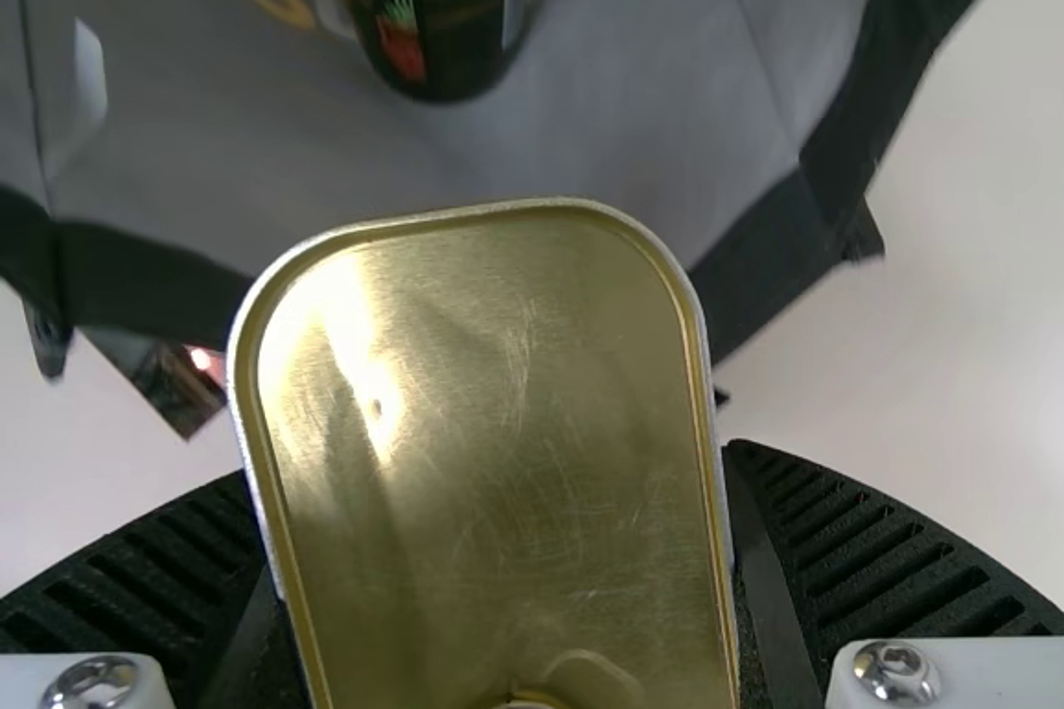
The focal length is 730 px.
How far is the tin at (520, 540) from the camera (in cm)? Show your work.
Real size ≈ 5.4 cm
Edges: (273, 570), (724, 516)
Size in pixels = √((724 - 273)² + (570 - 516)²) = 454 px
Depth = focal length · real size / size in pixels = 730 · 5.4 / 454 = 8.7 cm
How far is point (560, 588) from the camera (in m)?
0.09
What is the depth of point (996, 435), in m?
0.29
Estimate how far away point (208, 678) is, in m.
0.07
